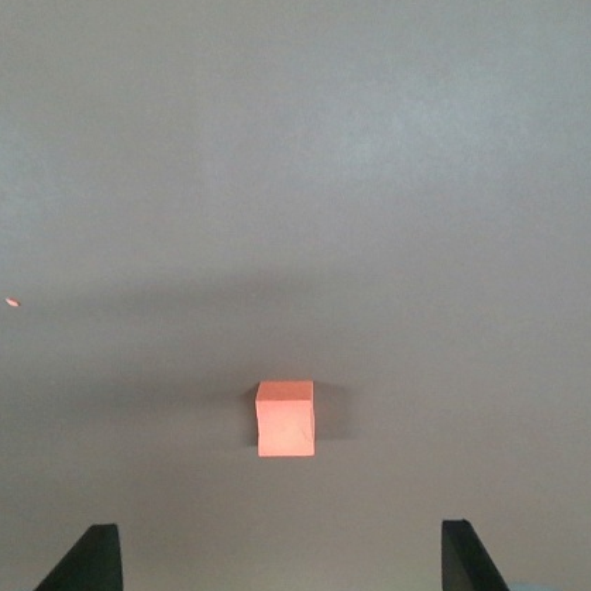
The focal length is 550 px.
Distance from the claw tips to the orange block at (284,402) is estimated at forty-one centimetres.
